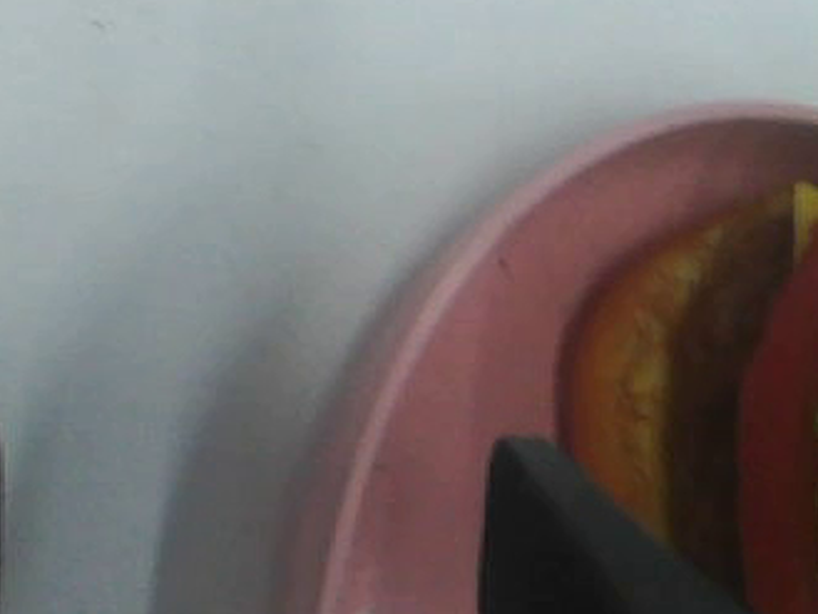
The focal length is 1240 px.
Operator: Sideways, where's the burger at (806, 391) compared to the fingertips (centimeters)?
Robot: Right: 7.3 cm.
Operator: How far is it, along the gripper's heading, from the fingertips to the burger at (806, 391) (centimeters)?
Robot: 4.2 cm.
